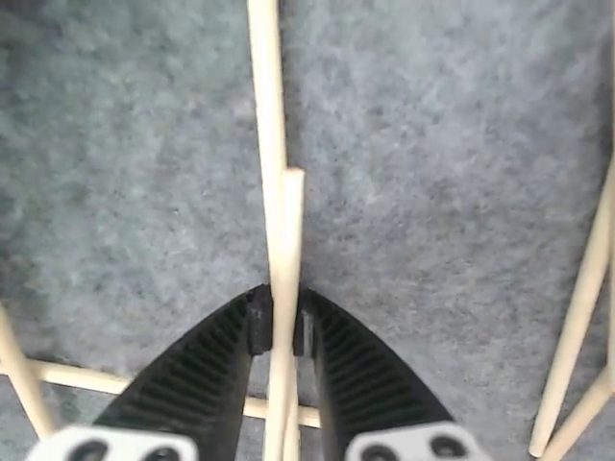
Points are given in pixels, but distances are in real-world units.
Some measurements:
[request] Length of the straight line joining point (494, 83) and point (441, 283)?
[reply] 5.8 cm
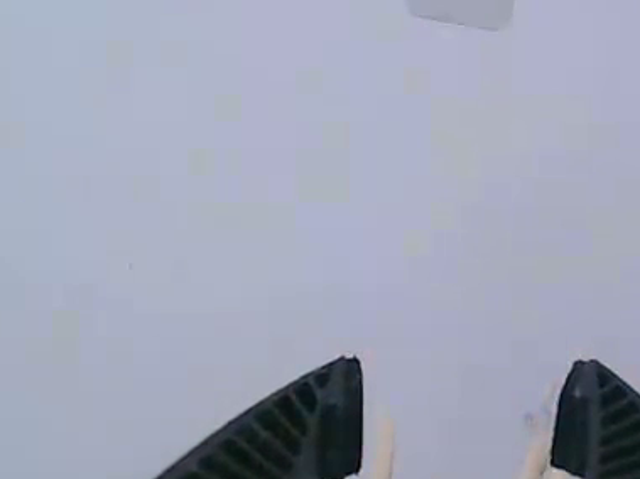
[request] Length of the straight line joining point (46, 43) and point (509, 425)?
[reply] 33.2 cm
